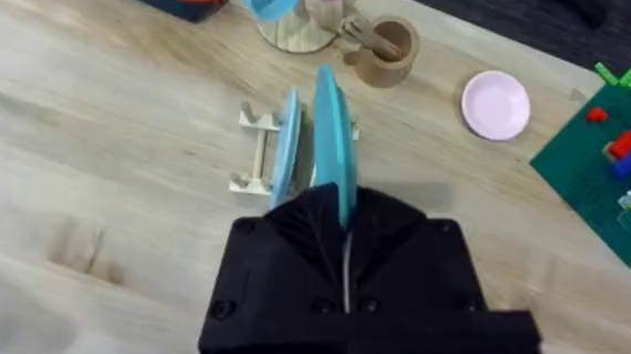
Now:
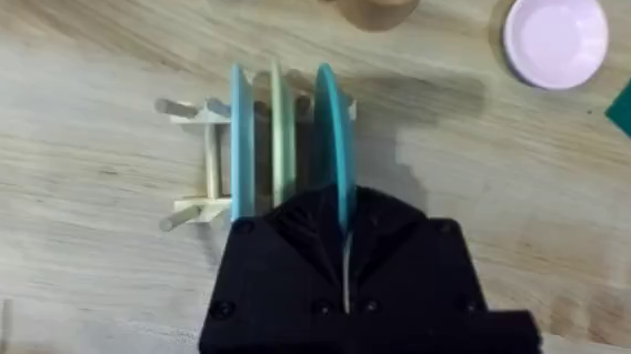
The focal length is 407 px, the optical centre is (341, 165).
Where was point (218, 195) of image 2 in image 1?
[259, 176]
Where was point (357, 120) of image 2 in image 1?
[359, 141]
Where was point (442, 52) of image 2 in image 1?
[421, 107]
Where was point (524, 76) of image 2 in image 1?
[474, 129]
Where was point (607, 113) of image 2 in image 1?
[530, 163]
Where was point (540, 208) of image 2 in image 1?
[480, 221]
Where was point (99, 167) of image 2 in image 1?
[184, 148]
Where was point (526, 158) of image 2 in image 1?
[472, 185]
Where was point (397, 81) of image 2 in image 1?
[389, 121]
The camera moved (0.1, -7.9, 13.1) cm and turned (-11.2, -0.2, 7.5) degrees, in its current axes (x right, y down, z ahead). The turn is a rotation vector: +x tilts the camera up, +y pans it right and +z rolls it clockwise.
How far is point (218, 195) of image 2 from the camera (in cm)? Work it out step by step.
Same point in image 1: (259, 176)
Lens distortion: small
Corrected for the turn = (259, 176) rotated by (11.2, 0.2, -7.5) degrees = (256, 107)
Shift in y = 107 − 195 = -88 px
Pixels from centre = 107 − 165 = -58 px
Depth = (focal length × move down − pixels from centre × move ahead) / shift = (407 × (-7.9) − (-58) × 13.1) / (-88) = (-3215.3 − (-759.8)) / (-88) = -2455.5 / (-88) = 27.9 cm
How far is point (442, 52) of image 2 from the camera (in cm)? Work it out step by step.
Same point in image 1: (421, 107)
Lens distortion: small
Corrected for the turn = (421, 107) rotated by (11.2, 0.2, -7.5) degrees = (413, 12)
Shift in y = 12 − 52 = -40 px
Pixels from centre = 12 − 165 = -153 px
Depth = (focal length × move down − pixels from centre × move ahead) / shift = (407 × (-7.9) − (-153) × 13.1) / (-40) = (-3215.3 − (-2004.3)) / (-40) = -1211 / (-40) = 30.3 cm
